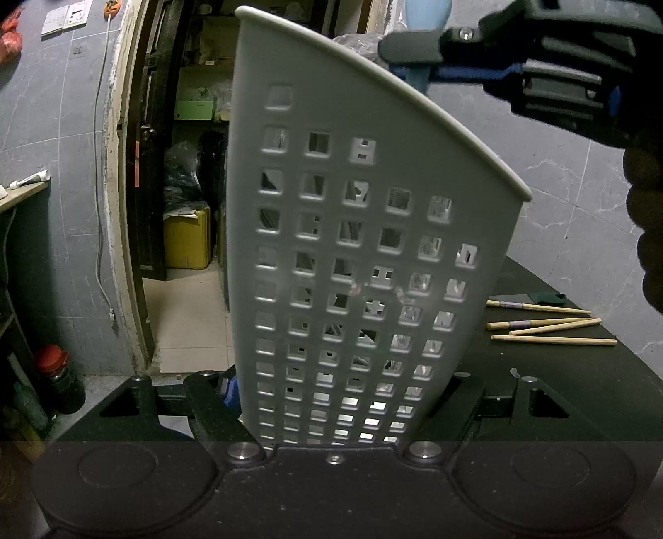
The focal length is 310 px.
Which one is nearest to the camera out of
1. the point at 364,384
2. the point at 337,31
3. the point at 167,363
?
the point at 364,384

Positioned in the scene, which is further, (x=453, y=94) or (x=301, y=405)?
(x=453, y=94)

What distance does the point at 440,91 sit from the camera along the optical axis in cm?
68.3

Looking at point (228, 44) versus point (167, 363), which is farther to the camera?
point (228, 44)

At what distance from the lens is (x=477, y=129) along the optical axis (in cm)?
58.8

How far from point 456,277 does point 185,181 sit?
1828 millimetres

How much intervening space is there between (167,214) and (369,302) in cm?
178.7

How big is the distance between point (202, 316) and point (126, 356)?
502 millimetres

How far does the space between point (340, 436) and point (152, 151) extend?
1.678 m

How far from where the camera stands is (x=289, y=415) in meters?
0.103

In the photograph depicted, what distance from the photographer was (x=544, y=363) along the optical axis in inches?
9.71

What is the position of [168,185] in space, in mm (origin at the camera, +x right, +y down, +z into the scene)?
(-931, -574, 1484)

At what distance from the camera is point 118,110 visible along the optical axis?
0.590 m

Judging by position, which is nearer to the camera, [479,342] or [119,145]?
[479,342]

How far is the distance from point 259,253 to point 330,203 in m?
0.022

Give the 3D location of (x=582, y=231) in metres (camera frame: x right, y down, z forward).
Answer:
(0.403, -0.092, 0.379)

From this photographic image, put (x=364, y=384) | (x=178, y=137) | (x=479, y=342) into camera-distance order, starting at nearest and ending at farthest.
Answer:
(x=364, y=384) → (x=479, y=342) → (x=178, y=137)

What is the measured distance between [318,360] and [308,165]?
56 mm

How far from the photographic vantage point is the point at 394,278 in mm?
77

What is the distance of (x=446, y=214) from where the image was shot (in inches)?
2.65

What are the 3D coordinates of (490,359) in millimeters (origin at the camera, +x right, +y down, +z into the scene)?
(137, 63, 244)

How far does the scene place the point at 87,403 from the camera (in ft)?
2.761

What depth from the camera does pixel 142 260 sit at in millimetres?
1531
